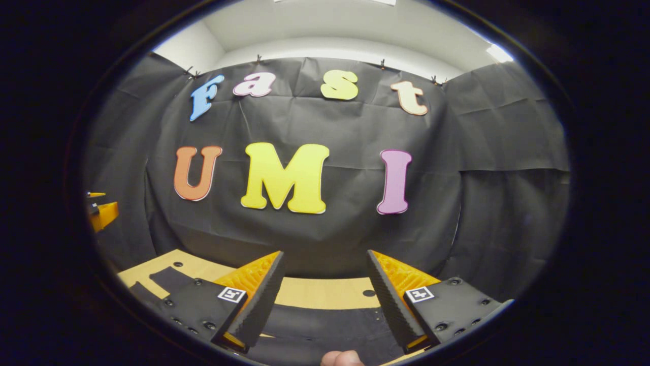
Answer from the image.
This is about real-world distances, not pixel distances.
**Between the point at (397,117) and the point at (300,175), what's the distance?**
approx. 42.6 cm

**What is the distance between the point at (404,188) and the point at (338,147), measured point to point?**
approx. 26.9 cm

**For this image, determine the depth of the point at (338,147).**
approx. 49.3 cm

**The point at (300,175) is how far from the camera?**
approx. 47.7 cm

